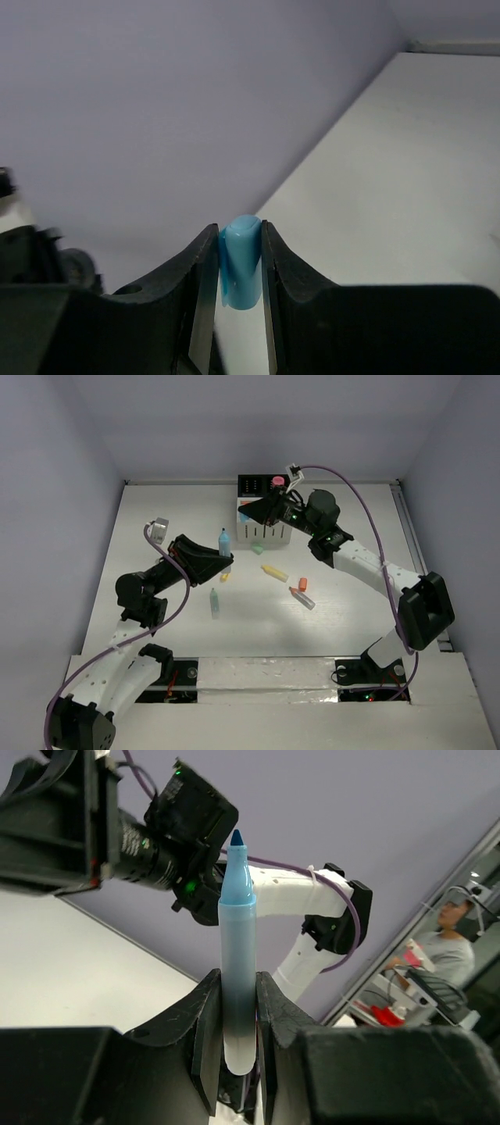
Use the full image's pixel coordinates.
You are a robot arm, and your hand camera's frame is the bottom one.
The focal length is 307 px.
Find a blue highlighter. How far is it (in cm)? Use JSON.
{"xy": [237, 922], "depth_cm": 11.6}
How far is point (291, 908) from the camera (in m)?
0.414
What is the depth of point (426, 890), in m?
0.791
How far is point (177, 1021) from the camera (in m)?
0.084
